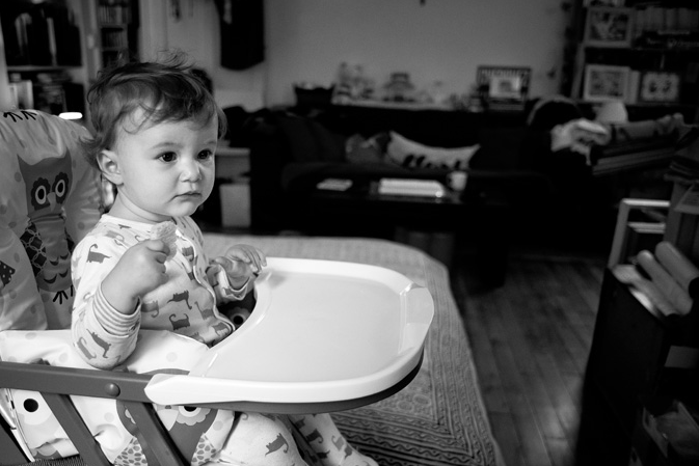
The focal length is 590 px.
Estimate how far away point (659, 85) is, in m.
4.902
